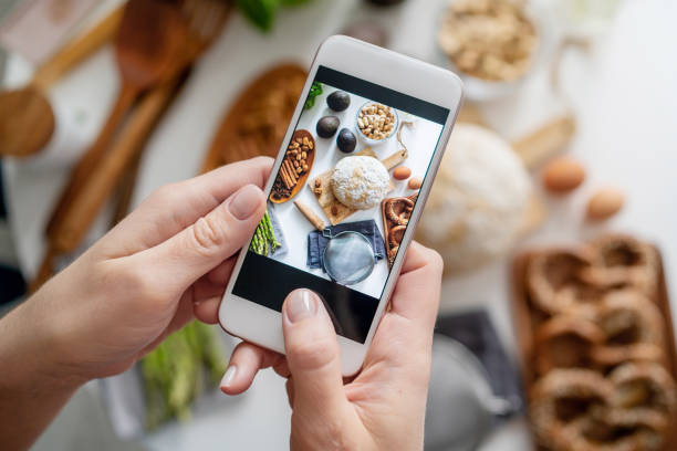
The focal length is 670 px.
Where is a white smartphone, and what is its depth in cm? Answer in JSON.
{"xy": [345, 195], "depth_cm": 28.0}
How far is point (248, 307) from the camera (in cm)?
28.3
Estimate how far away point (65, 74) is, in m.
0.400
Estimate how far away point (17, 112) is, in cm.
35.1
